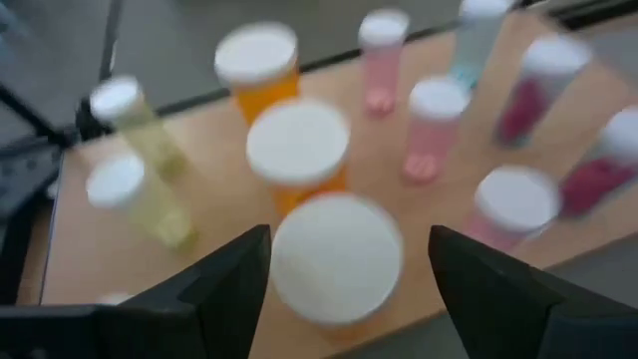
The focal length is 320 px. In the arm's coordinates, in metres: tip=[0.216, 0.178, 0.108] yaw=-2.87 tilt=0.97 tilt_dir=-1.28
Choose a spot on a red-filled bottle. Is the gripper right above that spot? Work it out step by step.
Red-filled bottle: at (603, 174)
Where the gripper would land: (347, 297)
Offset right in the image ≈ 0.118 m
Offset up in the image ≈ 0.039 m
Image right, in the arm's axes = (cos(yaw), sin(yaw)) = (cos(-2.87), sin(-2.87)) = (-0.963, -0.268)
Image up, in the arm's axes = (-sin(yaw), cos(yaw)) = (0.268, -0.963)
Move = offset right * image right + offset up * image up = 0.118 * (-0.963, -0.268) + 0.039 * (0.268, -0.963) = (-0.103, -0.069) m
New position = tip + move = (0.216, 0.178) + (-0.103, -0.069) = (0.113, 0.109) m
Length of the move = sqrt((-0.103)^2 + (-0.069)^2) = 0.124 m
Lined up (within 0.02 m)? 0.124 >= 0.02, so no
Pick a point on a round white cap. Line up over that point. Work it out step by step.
Round white cap: at (255, 54)
Where the gripper would land: (347, 297)
Offset right in the image ≈ -0.046 m
Offset up in the image ≈ 0.108 m
Image right, in the arm's axes = (cos(yaw), sin(yaw)) = (cos(-2.87), sin(-2.87)) = (-0.963, -0.268)
Image up, in the arm's axes = (-sin(yaw), cos(yaw)) = (0.268, -0.963)
Move = offset right * image right + offset up * image up = -0.046 * (-0.963, -0.268) + 0.108 * (0.268, -0.963) = (0.073, -0.092) m
New position = tip + move = (0.216, 0.178) + (0.073, -0.092) = (0.289, 0.086) m
Length of the move = sqrt(0.073^2 + (-0.092)^2) = 0.117 m
Lined up already (within 0.02 m)? 0.117 >= 0.02, so no
